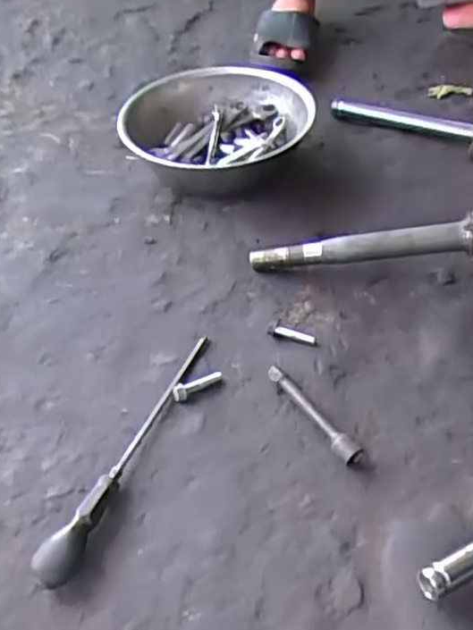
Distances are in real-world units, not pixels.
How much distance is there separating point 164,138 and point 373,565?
2.185 feet

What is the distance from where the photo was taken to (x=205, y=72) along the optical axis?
0.939 meters

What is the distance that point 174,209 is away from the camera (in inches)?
33.88

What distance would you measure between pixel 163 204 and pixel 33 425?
14.18 inches

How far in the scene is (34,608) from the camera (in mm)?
522

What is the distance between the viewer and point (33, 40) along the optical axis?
3.844 feet

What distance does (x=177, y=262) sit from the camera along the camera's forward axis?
79.4 cm

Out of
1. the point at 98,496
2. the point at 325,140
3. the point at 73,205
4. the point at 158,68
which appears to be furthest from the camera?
the point at 158,68

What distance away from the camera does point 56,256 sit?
799mm

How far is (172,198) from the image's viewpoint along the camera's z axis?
870 millimetres

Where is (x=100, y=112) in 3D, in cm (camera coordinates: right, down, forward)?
(-21.4, -32.0, 101.4)

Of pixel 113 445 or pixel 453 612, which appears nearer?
pixel 453 612

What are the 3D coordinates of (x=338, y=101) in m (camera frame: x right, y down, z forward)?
(0.158, -0.332, 0.994)

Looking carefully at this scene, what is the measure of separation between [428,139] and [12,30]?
0.802 m

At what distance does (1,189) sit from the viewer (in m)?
0.889

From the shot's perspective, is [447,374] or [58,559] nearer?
[58,559]

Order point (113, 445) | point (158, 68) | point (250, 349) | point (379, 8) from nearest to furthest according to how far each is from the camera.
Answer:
point (113, 445) → point (250, 349) → point (158, 68) → point (379, 8)

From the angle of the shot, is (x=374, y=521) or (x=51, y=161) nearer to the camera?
(x=374, y=521)

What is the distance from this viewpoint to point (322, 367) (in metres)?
0.678

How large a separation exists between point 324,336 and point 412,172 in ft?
1.092

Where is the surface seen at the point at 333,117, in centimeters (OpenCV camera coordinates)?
(15.1, -30.5, 98.9)

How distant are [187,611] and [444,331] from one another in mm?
400

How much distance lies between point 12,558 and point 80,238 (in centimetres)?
40.9
